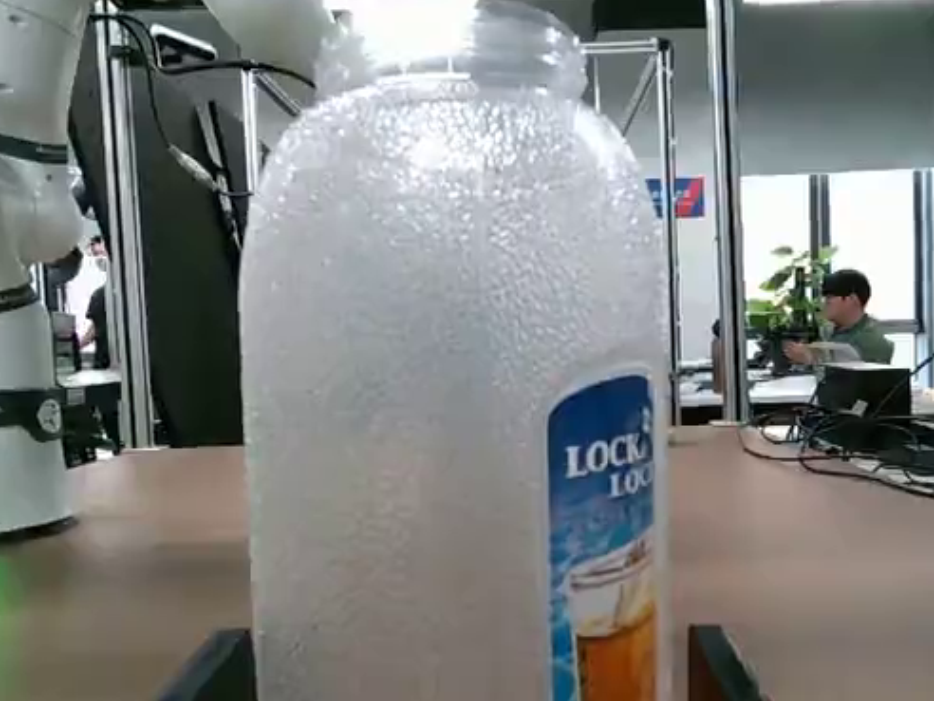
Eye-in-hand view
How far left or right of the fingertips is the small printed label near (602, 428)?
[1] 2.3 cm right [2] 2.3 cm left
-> [1] 2.3 cm right
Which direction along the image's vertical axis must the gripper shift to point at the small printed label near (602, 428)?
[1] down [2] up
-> [2] up
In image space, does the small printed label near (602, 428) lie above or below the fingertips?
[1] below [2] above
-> [2] above
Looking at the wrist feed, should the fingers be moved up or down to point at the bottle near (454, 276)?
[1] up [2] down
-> [1] up
